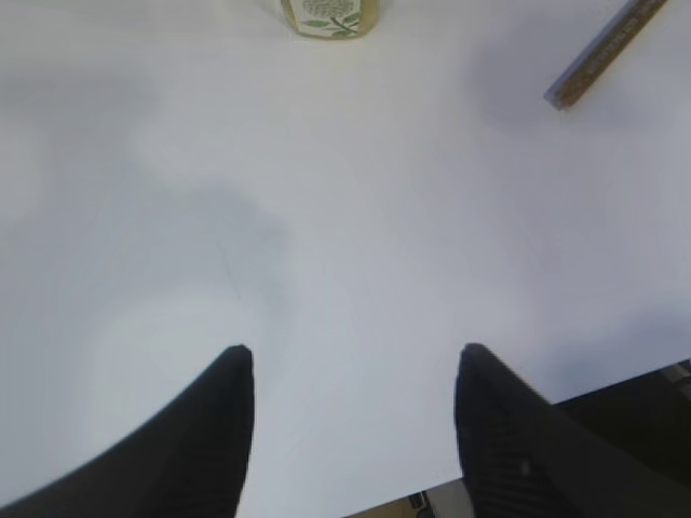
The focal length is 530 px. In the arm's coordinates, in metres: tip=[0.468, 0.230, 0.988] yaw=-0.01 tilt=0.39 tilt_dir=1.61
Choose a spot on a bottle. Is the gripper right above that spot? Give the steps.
Bottle: pixel (317, 18)
Where the gripper would land: (357, 300)
Error right in the image: about -0.024 m
Error up in the image: about 0.164 m
Image right, in the arm's axes = (cos(yaw), sin(yaw)) = (cos(-0.01), sin(-0.01)) = (1.000, -0.010)
Image up, in the arm's axes = (-sin(yaw), cos(yaw)) = (0.010, 1.000)
Move = error right * image right + error up * image up = -0.024 * (1.000, -0.010) + 0.164 * (0.010, 1.000) = (-0.022, 0.164) m
New position = tip + move = (0.468, 0.230) + (-0.022, 0.164) = (0.446, 0.394) m
Length of the move = sqrt((-0.022)^2 + 0.164^2) = 0.165 m
Lined up (within 0.02 m)? 0.165 >= 0.02, so no
